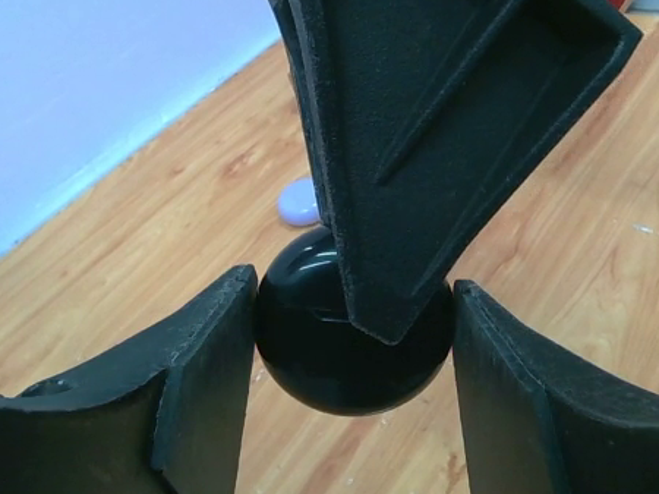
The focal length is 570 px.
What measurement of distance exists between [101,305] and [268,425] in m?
0.21

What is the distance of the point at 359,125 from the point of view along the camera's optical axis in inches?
4.36

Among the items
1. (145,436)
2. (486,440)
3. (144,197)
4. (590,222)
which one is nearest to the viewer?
(145,436)

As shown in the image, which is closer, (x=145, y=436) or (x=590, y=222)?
(x=145, y=436)

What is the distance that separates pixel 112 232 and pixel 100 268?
0.05 metres

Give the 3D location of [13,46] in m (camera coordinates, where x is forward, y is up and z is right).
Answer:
(0.571, 0.200, -0.315)

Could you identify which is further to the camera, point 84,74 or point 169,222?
point 84,74

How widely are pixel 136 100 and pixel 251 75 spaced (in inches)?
5.60

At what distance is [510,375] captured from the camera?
91 mm

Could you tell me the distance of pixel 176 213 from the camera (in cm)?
56.5

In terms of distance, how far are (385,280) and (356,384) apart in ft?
0.10

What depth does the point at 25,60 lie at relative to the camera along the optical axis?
583mm

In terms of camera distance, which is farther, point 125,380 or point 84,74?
point 84,74

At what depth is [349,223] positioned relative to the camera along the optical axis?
0.12 meters

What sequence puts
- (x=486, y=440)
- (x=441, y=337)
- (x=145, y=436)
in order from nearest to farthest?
(x=145, y=436)
(x=486, y=440)
(x=441, y=337)

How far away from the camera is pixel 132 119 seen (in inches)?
27.27

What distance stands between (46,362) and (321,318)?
420 millimetres

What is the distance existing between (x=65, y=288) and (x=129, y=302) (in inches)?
3.29

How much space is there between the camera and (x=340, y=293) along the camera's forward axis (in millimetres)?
131

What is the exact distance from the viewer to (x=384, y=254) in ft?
0.40

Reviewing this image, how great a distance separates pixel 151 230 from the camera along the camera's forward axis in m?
0.56

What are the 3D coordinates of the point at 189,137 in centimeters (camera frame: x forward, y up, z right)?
(66.1, 12.7, -16.1)

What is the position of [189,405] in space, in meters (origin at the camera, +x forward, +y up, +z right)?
(0.092, -0.025, -0.022)
